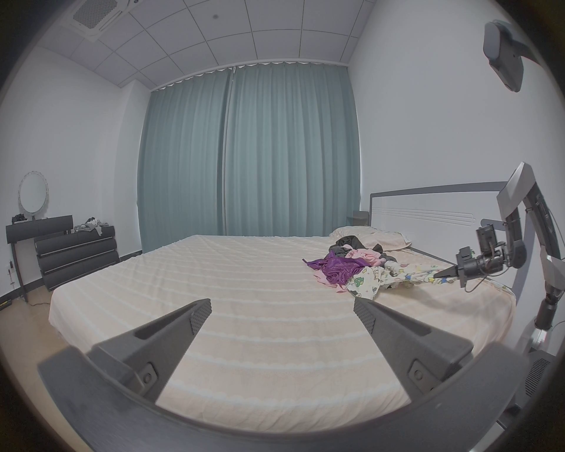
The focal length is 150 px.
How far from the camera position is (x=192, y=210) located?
1.836 m

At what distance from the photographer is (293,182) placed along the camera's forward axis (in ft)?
5.849

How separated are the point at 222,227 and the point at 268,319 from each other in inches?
65.19

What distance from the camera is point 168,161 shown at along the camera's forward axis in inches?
69.65

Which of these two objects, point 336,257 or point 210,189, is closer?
point 336,257

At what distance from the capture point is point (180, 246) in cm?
111.5

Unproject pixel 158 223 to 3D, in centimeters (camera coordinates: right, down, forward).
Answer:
(-181.4, -3.6, 188.2)

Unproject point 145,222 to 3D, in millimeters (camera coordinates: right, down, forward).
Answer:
(-2116, -47, 1892)

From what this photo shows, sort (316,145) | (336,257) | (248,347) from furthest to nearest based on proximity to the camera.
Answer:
1. (316,145)
2. (336,257)
3. (248,347)

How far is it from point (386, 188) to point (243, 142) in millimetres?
1691

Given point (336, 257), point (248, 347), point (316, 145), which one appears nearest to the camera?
point (248, 347)

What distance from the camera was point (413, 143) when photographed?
837 millimetres

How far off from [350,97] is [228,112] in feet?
5.560

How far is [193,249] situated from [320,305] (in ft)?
3.207

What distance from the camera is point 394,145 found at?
1.057 meters

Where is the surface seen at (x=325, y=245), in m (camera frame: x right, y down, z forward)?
(0.344, 0.155, 1.179)

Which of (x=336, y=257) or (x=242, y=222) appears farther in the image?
(x=242, y=222)

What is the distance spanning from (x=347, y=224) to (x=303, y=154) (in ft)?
3.441

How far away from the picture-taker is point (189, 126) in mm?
1707

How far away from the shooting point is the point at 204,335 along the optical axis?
11.99 inches

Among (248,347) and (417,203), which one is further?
(417,203)

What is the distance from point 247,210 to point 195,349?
165.9cm

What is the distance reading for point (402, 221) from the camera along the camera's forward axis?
1011 millimetres
